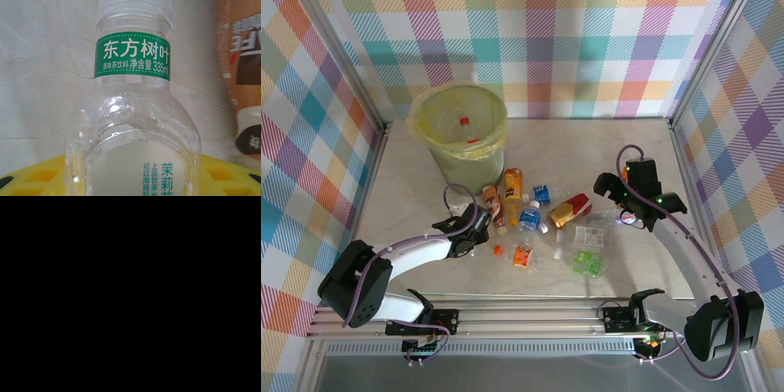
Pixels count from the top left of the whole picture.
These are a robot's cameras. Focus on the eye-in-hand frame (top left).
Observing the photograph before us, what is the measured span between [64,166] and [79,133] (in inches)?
0.68

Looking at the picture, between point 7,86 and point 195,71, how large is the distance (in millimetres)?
135

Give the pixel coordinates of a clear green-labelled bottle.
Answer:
(132, 123)

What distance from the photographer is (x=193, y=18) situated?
0.127 metres

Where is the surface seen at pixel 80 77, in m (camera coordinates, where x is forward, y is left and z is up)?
(0.113, 0.034, 0.015)

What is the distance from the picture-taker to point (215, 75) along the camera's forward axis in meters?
0.125

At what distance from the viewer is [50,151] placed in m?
0.106

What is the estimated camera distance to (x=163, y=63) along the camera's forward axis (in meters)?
0.082

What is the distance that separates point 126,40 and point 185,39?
0.220ft

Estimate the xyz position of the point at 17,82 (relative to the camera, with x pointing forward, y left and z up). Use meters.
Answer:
(0.108, 0.075, 0.011)

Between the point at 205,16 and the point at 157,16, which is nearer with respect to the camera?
the point at 157,16

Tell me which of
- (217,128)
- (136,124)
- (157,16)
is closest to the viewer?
(136,124)

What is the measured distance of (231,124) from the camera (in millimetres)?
123

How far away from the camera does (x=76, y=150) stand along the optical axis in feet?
0.214

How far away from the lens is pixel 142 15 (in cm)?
8.4

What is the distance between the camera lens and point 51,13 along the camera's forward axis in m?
0.114

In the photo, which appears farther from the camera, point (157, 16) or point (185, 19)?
point (185, 19)

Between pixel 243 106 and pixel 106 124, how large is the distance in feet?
0.281
